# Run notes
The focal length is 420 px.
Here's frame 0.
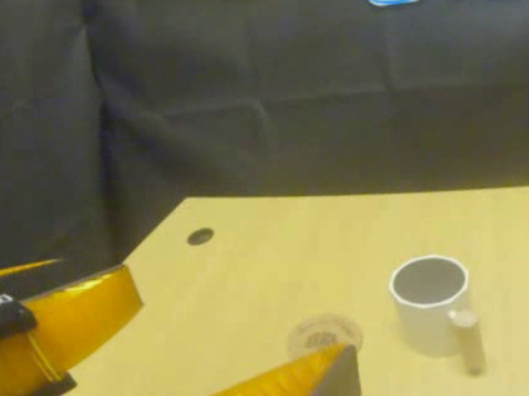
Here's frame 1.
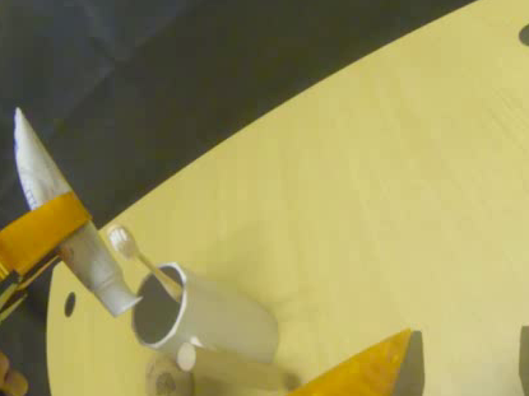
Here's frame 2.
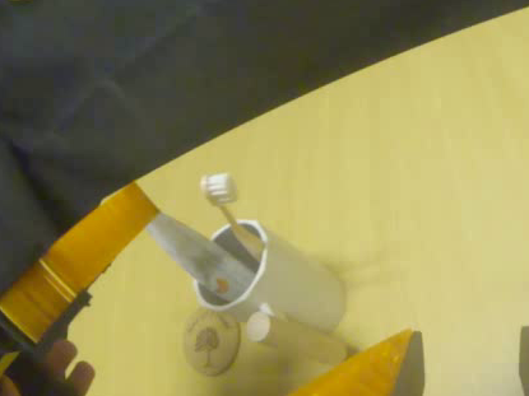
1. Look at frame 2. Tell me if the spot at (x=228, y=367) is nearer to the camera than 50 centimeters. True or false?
True
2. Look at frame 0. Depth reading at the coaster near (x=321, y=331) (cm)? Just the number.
46.3
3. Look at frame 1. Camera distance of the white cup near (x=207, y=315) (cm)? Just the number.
29.5
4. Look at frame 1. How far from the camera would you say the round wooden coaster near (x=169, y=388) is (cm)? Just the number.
38.6
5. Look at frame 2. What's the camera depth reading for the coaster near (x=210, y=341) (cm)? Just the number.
39.8
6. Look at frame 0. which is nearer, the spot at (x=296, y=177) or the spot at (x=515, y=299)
spot at (x=515, y=299)
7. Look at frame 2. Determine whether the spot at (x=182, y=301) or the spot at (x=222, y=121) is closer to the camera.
spot at (x=182, y=301)
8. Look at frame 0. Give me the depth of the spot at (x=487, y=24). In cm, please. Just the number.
60.8
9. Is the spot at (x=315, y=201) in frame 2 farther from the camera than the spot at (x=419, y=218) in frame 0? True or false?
False
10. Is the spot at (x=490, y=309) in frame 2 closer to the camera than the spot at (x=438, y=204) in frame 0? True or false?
True
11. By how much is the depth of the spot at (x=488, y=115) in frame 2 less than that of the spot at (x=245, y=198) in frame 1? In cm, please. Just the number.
12.8
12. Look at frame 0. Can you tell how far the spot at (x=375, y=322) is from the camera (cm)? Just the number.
45.5
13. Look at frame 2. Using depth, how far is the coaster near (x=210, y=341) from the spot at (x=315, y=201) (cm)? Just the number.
19.4
